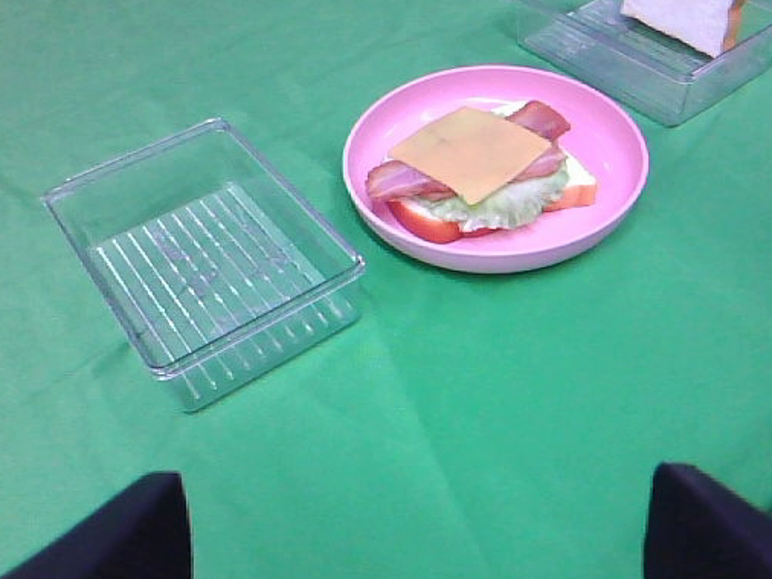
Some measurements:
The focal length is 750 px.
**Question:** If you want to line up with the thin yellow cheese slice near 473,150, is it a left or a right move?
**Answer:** Right.

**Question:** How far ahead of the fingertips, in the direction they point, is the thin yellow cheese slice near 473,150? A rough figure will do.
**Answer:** About 16 in.

